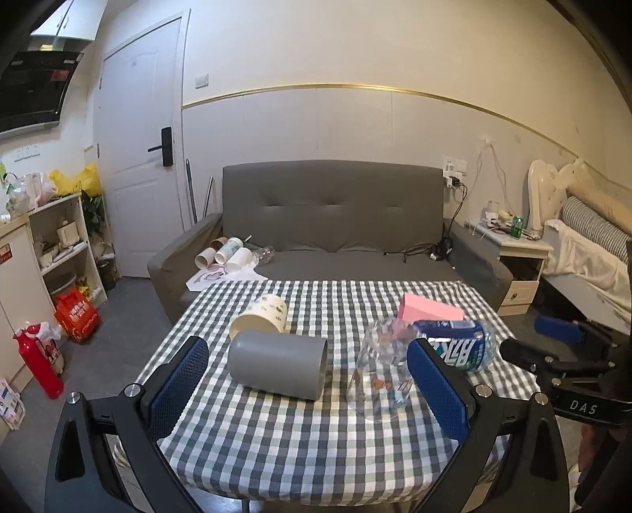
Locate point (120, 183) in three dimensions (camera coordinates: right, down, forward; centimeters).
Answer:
(-135.7, -63.1, 130.4)

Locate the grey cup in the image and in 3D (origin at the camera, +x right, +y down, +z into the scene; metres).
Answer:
[277,369], at (-0.029, 0.098, 0.225)

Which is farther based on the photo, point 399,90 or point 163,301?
point 399,90

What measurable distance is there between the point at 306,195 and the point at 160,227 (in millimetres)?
1029

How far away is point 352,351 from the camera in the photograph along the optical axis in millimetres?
314

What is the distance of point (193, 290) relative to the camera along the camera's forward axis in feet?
2.889

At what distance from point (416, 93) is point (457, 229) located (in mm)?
758

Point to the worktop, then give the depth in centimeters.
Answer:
(277, 446), 19.2 centimeters

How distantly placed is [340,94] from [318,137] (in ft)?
0.896

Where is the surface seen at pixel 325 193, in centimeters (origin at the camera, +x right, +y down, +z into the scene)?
(9.2, -37.4, 113.9)

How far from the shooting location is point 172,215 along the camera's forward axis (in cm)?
137.5

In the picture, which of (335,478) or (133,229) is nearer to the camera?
(335,478)

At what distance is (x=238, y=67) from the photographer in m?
0.961

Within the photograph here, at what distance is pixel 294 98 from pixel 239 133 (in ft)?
1.148

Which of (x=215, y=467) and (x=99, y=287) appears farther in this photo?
(x=99, y=287)

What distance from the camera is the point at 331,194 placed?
1138 mm

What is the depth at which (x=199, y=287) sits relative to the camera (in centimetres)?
89.4

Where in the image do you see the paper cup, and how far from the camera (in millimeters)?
[261,318], 285 millimeters

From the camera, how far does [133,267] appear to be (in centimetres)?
159.1

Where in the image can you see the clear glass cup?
[379,375]

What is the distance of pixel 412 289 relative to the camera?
0.448 m
